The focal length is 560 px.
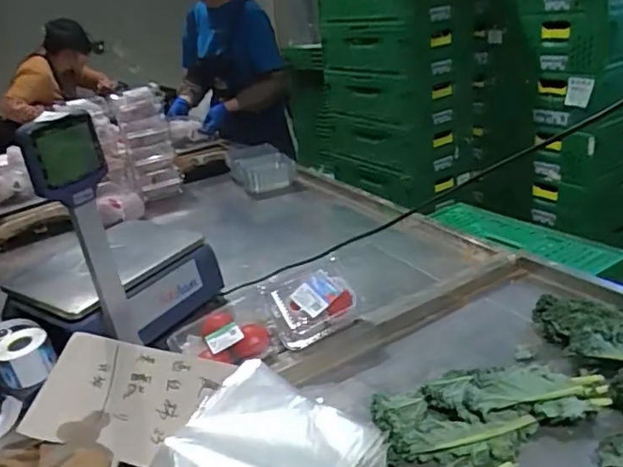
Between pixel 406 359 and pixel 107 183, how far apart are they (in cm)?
121.6

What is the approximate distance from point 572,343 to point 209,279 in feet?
2.28

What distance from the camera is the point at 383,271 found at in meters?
1.27

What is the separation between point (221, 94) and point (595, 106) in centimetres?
135.0

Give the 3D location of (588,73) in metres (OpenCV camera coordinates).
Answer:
(0.949, -0.548, 1.938)

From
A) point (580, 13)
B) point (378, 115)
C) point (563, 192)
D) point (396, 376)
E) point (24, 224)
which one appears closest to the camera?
point (396, 376)

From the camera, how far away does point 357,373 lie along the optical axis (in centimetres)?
94.8

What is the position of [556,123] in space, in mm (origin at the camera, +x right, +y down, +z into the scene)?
(888, -396, 2045)

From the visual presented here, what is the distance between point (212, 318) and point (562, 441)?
57.7cm

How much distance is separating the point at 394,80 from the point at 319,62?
22.25 inches

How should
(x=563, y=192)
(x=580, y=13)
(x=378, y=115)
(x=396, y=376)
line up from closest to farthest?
(x=396, y=376) < (x=580, y=13) < (x=563, y=192) < (x=378, y=115)

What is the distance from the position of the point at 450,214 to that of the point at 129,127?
1.02 m

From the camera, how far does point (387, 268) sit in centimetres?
127.6

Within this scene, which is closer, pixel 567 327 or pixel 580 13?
pixel 567 327

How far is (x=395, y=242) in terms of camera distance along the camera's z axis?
1.34m

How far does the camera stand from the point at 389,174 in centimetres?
237.9

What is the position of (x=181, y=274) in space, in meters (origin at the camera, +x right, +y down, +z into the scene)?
(-0.262, 0.083, 1.123)

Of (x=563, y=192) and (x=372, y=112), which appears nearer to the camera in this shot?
(x=563, y=192)

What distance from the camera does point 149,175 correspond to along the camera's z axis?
5.843 ft

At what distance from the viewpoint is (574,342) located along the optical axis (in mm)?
917

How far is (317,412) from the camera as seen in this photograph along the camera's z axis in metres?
0.85

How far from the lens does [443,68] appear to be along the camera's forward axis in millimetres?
2180

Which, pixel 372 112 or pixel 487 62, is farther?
pixel 372 112
